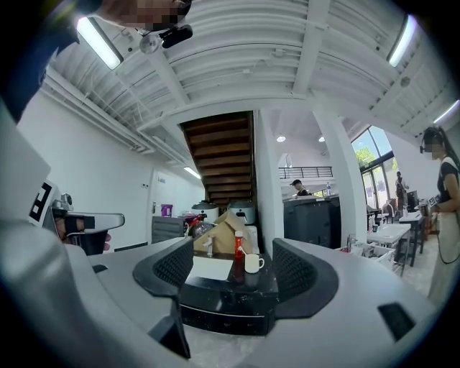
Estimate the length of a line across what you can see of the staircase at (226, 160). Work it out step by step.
Real size ≈ 126.0 cm
Edges: (195, 165), (253, 156)
Size in the image = √((253 - 195)² + (165 - 156)²) = 59 px
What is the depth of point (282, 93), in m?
1.116
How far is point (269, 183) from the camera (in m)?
1.245
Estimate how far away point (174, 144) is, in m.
2.333
